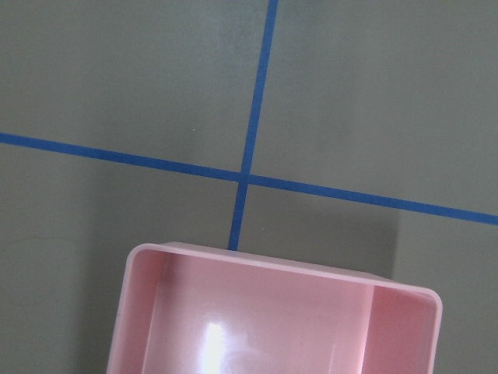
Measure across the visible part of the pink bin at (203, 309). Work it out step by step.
Real span ≈ 24.5 cm
Opposite edges: (118, 308), (441, 308)
Apparent span = 441 − 118 = 323 px
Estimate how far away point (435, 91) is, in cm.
39.2
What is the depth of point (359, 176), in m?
0.383
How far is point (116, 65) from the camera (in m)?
0.373
